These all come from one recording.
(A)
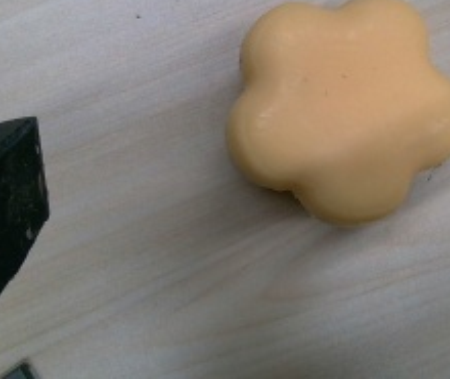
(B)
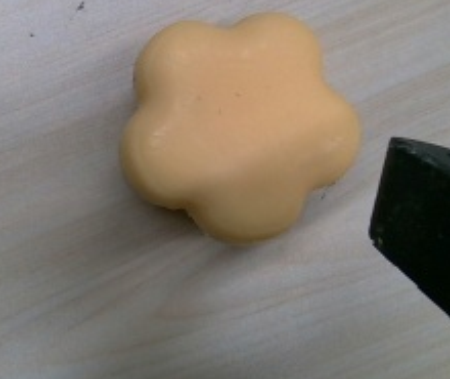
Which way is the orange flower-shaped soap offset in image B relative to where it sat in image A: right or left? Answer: Left
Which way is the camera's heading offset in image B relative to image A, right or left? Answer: Right
